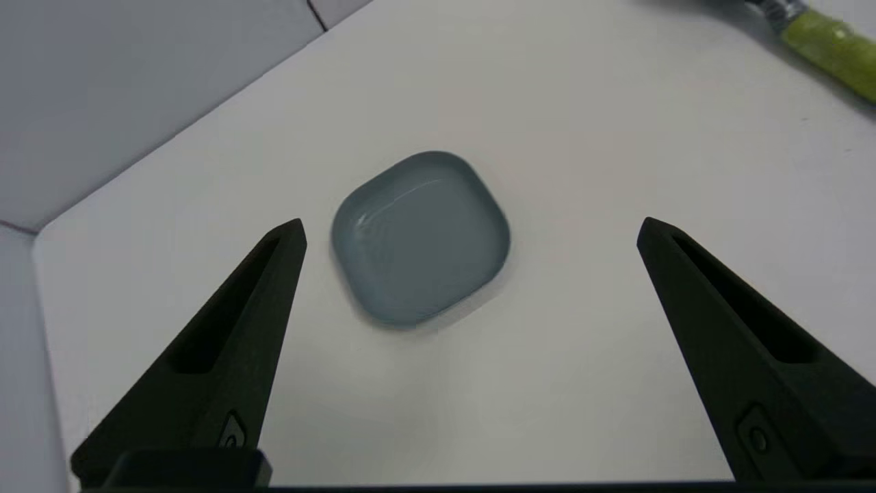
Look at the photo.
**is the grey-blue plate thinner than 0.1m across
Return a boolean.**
False

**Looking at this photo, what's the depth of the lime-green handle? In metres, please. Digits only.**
0.328

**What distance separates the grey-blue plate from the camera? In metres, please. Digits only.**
0.374

